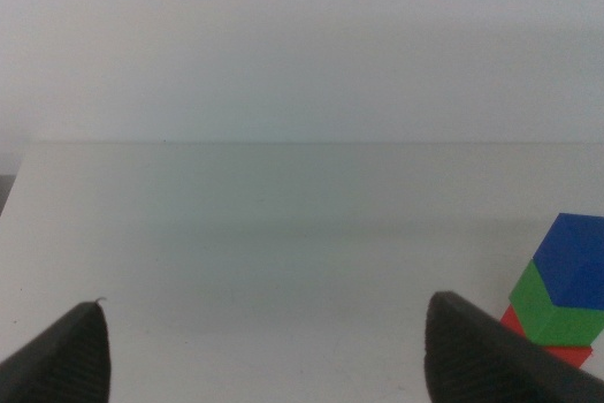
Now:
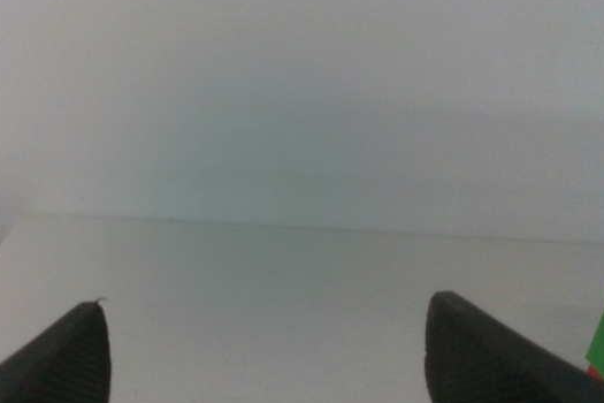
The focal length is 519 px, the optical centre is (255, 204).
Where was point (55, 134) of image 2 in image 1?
[44, 71]
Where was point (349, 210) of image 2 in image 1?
[334, 122]
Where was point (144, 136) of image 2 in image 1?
[130, 67]
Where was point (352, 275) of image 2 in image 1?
[334, 194]
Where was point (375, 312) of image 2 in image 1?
[351, 234]
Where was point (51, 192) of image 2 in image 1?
[50, 123]
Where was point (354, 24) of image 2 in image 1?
out of view
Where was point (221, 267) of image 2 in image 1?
[215, 194]
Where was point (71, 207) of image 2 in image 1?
[72, 135]
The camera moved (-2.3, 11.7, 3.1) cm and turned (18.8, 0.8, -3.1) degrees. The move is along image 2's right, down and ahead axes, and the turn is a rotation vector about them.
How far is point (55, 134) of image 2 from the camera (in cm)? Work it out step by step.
Match in image 1: (44, 71)
Lens distortion: small
With the camera's turn undone = (44, 71) rotated by (-18.8, -0.8, 3.1) degrees = (45, 233)
Shift in y = 233 - 134 = 99 px
Pixels from centre = 233 - 204 = 29 px
Depth = (focal length * move down - pixels from centre * move ahead) / shift = (519 * 11.7 - 29 * 3.1) / 99 = (6072.3 - 89.9) / 99 = 5982.4 / 99 = 60.4 cm
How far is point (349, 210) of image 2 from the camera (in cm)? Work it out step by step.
Match in image 1: (334, 122)
Lens distortion: small
With the camera's turn undone = (334, 122) rotated by (-18.8, -0.8, 3.1) degrees = (326, 298)
Shift in y = 298 - 210 = 88 px
Pixels from centre = 298 - 204 = 94 px
Depth = (focal length * move down - pixels from centre * move ahead) / shift = (519 * 11.7 - 94 * 3.1) / 88 = (6072.3 - 291.4) / 88 = 5780.9 / 88 = 65.7 cm
